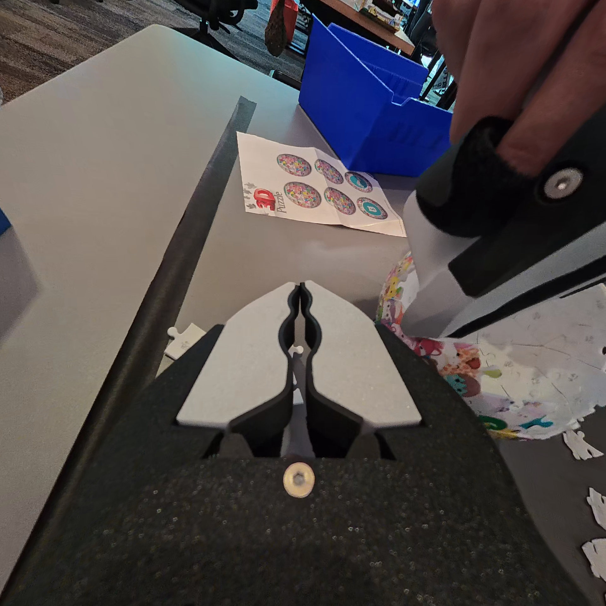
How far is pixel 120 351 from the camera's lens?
0.147 meters

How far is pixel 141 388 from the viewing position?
141 mm

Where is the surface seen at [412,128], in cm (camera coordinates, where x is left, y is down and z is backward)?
(-14.6, -23.4, -34.0)

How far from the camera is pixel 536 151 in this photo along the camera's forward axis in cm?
6.3

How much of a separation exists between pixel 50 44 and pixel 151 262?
7.226ft

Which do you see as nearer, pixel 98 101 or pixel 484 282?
pixel 484 282

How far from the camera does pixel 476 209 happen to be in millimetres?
71

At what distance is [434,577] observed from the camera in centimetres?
3.8

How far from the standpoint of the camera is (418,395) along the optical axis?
0.228 ft

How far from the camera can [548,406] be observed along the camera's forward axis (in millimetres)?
114

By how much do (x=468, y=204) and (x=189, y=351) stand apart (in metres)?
0.095

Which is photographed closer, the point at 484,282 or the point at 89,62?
the point at 484,282

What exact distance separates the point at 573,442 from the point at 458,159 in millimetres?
320

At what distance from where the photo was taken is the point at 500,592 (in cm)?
3.7

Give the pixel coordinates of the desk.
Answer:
[98,164]

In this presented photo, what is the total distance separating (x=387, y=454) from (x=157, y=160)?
0.294 m

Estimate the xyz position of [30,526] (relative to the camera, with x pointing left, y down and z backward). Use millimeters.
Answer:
(110, 90, -103)

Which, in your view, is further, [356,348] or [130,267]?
[130,267]
